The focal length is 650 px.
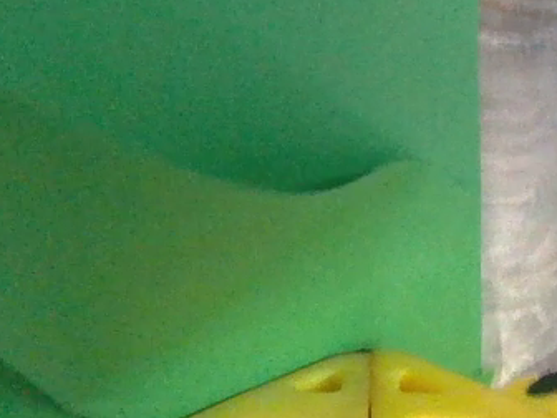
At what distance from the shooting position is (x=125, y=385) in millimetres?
68

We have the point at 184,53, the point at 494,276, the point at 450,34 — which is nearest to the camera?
the point at 184,53

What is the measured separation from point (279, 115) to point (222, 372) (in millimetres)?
30

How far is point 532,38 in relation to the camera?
0.090m

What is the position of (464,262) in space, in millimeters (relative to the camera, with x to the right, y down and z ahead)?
(28, 8, 97)

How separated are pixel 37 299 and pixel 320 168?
0.030m

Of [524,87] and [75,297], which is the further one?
[524,87]

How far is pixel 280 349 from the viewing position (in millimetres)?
79

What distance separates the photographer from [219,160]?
6.4cm

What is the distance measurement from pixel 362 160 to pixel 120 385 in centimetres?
3.5

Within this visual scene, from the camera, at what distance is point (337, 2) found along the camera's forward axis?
64 mm

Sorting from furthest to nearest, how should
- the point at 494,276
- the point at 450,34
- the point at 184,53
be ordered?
the point at 494,276, the point at 450,34, the point at 184,53

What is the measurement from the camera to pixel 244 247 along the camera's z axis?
0.228 ft

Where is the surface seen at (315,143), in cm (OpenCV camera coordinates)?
(0.4, -0.7, 7.0)

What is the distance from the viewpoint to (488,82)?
0.087 meters

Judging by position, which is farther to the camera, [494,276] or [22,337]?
[494,276]

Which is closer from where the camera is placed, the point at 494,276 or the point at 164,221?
the point at 164,221

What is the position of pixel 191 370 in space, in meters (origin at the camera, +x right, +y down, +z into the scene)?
(-0.009, 0.017, 0.072)

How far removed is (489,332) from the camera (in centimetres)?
11.4

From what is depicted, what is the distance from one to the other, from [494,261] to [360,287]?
3.4 cm

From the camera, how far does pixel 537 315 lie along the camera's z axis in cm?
12.2

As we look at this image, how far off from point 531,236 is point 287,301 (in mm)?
55
